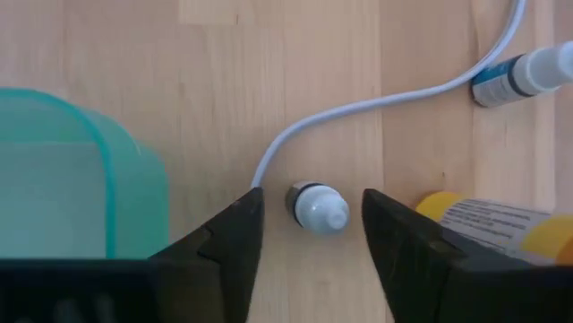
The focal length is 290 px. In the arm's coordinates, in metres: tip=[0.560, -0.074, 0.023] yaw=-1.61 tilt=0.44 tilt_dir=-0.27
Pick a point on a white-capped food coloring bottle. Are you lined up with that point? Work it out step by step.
White-capped food coloring bottle: at (316, 206)
Spot straight below the gripper: (314, 211)
Error right in the picture ≈ -0.002 m
Error up in the picture ≈ 0.002 m
Picture right, in the arm's axes = (cos(yaw), sin(yaw)) = (cos(-1.61), sin(-1.61)) = (-0.039, -0.999)
Picture up, in the arm's axes = (-sin(yaw), cos(yaw)) = (0.999, -0.039)
Move = error right * picture right + error up * picture up = -0.002 * (-0.039, -0.999) + 0.002 * (0.999, -0.039) = (0.002, 0.002) m
Target = tip + move = (0.560, -0.074) + (0.002, 0.002) = (0.562, -0.072) m
Length of the move = sqrt(0.002^2 + 0.002^2) = 0.003 m
Lined up (within 0.02 m)? 0.003 < 0.02, so yes
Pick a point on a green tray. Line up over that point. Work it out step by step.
Green tray: at (84, 187)
Spot straight below the gripper: (314, 211)
Error right in the picture ≈ -0.096 m
Error up in the picture ≈ 0.007 m
Picture right, in the arm's axes = (cos(yaw), sin(yaw)) = (cos(-1.61), sin(-1.61)) = (-0.039, -0.999)
Picture up, in the arm's axes = (-sin(yaw), cos(yaw)) = (0.999, -0.039)
Move = error right * picture right + error up * picture up = -0.096 * (-0.039, -0.999) + 0.007 * (0.999, -0.039) = (0.011, 0.096) m
Target = tip + move = (0.560, -0.074) + (0.011, 0.096) = (0.571, 0.022) m
Length of the move = sqrt(0.011^2 + 0.096^2) = 0.097 m
Lined up to begin with (within 0.02 m)? 0.097 >= 0.02, so no
